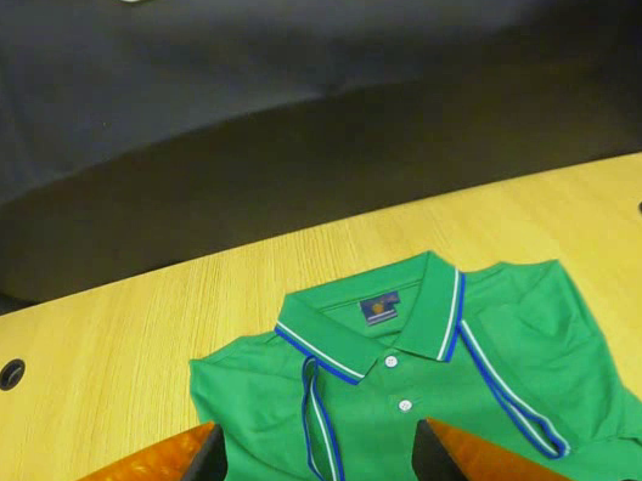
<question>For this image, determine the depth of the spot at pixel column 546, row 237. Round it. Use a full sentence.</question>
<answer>As far as I can tell, the spot at pixel column 546, row 237 is 0.33 m from the camera.</answer>
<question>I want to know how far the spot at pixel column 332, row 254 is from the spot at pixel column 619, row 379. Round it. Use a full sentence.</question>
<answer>The 3D distance between the spot at pixel column 332, row 254 and the spot at pixel column 619, row 379 comes to 0.30 m.</answer>
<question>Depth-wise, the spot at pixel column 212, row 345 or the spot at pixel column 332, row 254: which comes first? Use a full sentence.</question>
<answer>In the comparison between the spot at pixel column 212, row 345 and the spot at pixel column 332, row 254, the closer to the camera is the spot at pixel column 212, row 345.</answer>
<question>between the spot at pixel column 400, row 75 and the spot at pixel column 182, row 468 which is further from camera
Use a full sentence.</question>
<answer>Of the spot at pixel column 400, row 75 and the spot at pixel column 182, row 468, the more distant from the viewpoint is the spot at pixel column 400, row 75.</answer>
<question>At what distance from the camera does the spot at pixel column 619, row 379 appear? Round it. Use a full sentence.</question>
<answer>The spot at pixel column 619, row 379 appears at a camera distance of 0.19 m.</answer>
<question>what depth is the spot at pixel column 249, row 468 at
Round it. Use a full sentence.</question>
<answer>From the lens, the spot at pixel column 249, row 468 is about 0.22 m away.</answer>
